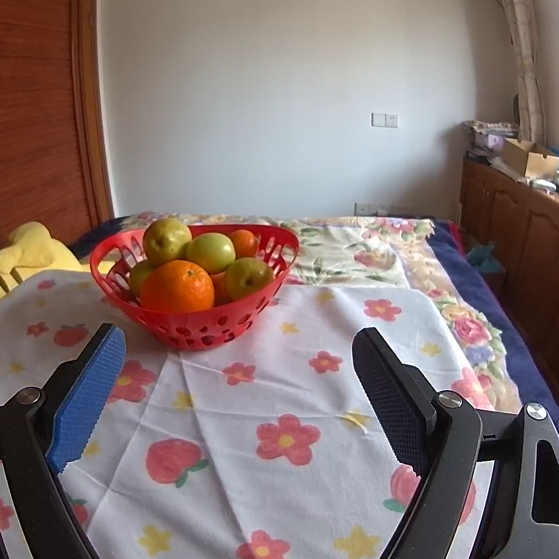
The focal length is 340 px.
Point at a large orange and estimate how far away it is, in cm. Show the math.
Location: (179, 285)
Endpoints: (141, 286), (213, 286)
Size in the image = 213 - 141 = 72 px
Real size ≈ 7.4 cm
Depth = focal length · real size / size in the image = 340 · 7.4 / 72 = 34.9 cm
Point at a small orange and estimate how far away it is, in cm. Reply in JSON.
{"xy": [246, 243], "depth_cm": 43.7}
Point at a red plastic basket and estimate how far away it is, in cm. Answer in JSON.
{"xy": [200, 329], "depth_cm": 31.6}
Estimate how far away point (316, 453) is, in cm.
23.0
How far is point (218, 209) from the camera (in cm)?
235.4
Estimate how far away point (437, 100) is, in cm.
173.1
